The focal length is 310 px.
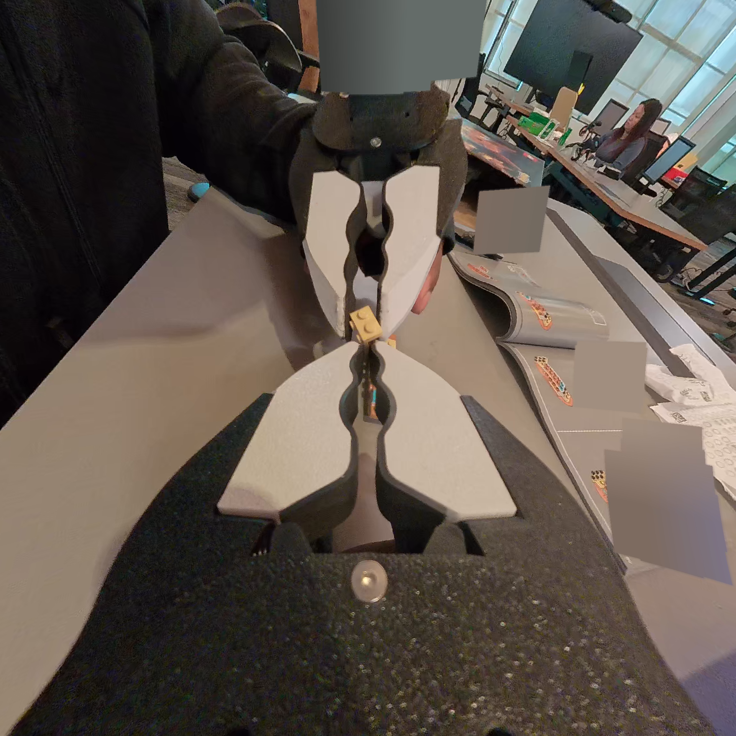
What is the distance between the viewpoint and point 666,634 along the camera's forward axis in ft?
0.57

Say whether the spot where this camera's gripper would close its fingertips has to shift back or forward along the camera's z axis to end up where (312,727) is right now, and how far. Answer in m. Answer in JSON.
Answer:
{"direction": "back", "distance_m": 0.107}

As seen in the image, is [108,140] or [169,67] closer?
[108,140]

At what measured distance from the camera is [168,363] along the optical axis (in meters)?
0.18

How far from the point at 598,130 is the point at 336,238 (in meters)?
5.08

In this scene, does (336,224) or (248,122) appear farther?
(248,122)

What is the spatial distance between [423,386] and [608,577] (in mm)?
60

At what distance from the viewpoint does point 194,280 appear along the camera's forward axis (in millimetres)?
227

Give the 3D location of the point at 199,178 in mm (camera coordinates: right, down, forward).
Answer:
(-1006, -1127, 1839)

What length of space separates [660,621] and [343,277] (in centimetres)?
26.5

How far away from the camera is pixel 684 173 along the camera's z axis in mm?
4040

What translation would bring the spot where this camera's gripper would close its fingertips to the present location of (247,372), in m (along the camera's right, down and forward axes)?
(-0.075, 0.012, 0.049)

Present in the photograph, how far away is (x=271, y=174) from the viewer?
28.6 cm

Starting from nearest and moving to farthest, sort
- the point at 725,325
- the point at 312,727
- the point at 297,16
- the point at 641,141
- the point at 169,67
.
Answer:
1. the point at 312,727
2. the point at 169,67
3. the point at 297,16
4. the point at 641,141
5. the point at 725,325

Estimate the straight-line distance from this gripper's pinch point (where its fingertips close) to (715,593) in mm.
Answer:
284

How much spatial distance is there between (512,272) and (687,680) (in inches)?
15.01

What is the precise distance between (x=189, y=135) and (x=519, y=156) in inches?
20.96

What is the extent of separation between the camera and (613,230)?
87.01 inches

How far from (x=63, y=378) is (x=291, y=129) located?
0.823 ft

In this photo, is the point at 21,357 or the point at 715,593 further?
the point at 715,593

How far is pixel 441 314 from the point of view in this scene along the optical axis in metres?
0.30

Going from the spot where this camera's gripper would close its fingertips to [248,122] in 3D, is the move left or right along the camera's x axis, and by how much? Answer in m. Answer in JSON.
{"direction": "left", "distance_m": 0.105}

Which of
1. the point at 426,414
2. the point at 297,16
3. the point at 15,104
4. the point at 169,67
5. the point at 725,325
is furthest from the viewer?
the point at 725,325

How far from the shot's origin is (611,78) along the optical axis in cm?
394.1

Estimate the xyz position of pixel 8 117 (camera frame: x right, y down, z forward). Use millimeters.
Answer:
(-159, -111, 136)

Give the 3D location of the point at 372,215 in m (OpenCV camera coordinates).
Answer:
(0.003, -0.092, 0.187)

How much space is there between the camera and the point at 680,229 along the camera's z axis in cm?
212.2
